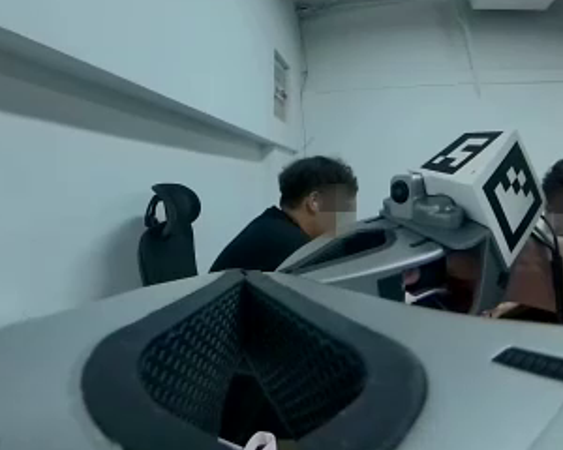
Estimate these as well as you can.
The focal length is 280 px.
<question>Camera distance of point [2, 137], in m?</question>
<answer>0.491</answer>
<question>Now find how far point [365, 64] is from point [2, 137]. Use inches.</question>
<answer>105.9</answer>
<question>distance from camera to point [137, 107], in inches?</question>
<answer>35.9</answer>
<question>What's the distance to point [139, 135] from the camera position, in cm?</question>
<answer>95.4</answer>
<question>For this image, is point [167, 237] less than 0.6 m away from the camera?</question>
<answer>no</answer>
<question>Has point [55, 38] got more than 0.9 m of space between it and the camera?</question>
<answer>no</answer>
